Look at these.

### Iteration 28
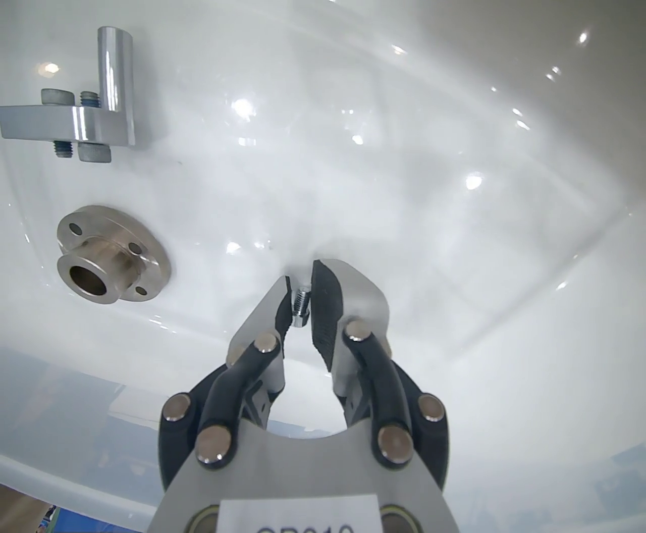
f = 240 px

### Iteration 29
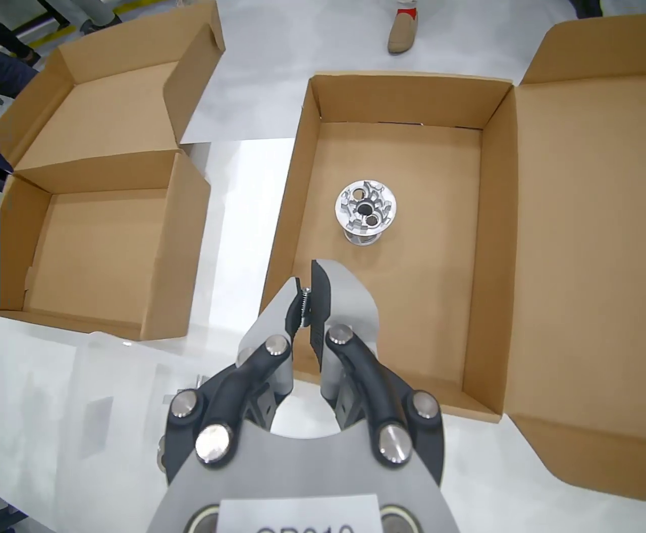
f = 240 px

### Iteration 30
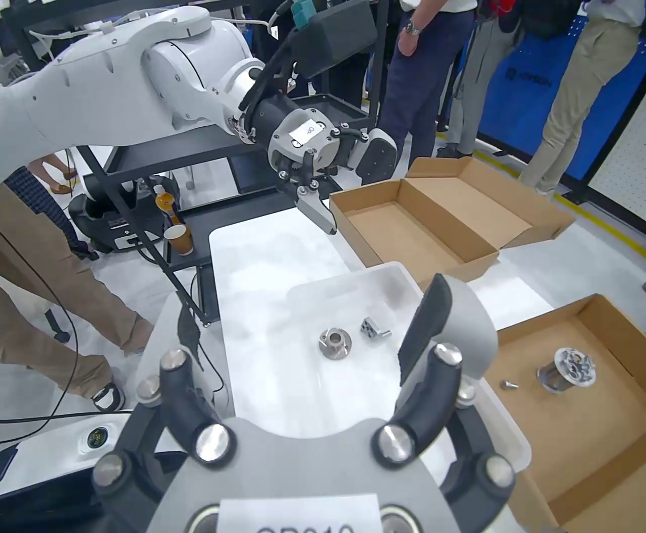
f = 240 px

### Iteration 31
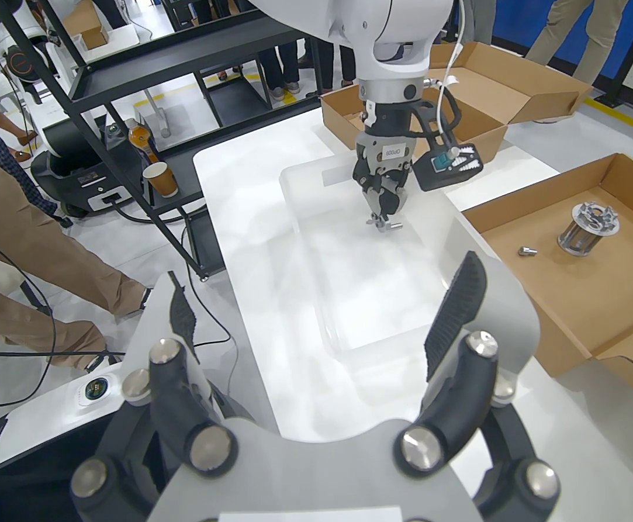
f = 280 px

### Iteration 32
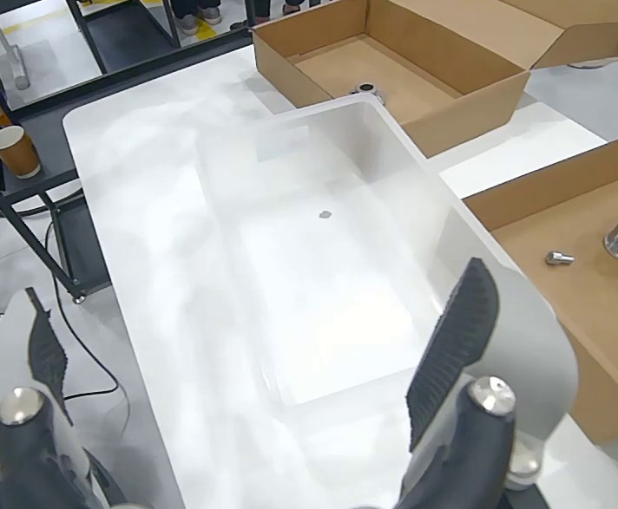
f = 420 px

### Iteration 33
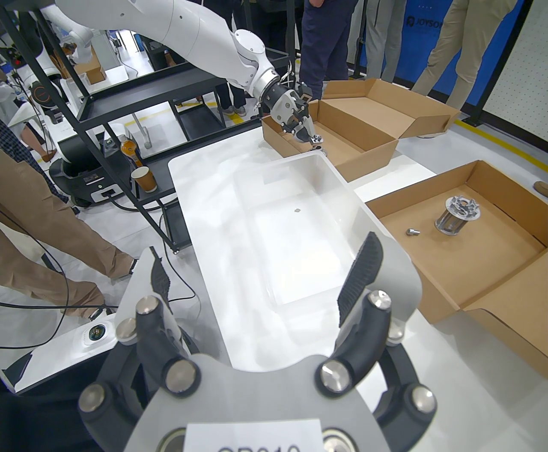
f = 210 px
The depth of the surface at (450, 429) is 220mm.
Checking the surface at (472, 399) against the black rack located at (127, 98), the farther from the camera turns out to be the black rack located at (127, 98).
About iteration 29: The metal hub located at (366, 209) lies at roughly 247mm from the camera.
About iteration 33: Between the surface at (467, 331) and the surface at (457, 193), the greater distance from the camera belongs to the surface at (457, 193).
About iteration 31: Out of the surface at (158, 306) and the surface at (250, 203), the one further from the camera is the surface at (250, 203).
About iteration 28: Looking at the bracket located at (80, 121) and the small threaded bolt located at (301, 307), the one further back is the small threaded bolt.
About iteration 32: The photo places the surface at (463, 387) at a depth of 82mm.
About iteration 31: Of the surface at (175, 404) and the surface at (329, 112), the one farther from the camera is the surface at (329, 112).
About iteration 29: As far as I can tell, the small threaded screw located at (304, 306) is 119mm from the camera.
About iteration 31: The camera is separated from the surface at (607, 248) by 359mm.
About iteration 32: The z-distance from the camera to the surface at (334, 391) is 350mm.
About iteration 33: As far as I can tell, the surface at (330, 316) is 319mm from the camera.
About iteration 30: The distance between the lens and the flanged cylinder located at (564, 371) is 311mm.
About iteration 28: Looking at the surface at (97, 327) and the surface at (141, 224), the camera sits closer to the surface at (141, 224).
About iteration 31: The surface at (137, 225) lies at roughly 1532mm from the camera.
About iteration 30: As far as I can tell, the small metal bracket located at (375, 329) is 403mm from the camera.
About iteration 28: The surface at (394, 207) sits 109mm from the camera.
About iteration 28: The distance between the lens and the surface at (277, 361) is 82mm.
